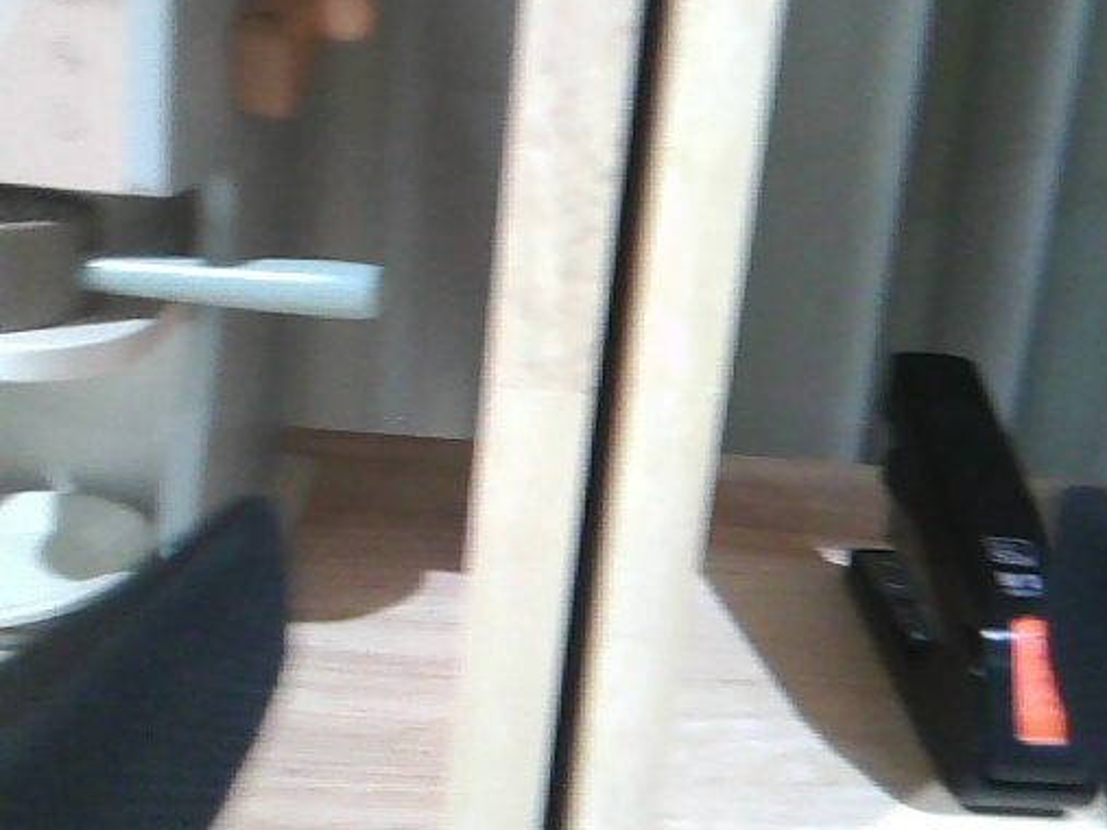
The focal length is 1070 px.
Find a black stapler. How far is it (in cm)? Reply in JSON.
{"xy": [953, 608], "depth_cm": 31.4}
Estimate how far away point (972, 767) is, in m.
0.290
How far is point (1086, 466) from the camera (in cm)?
63.5
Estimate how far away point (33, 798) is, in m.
0.067
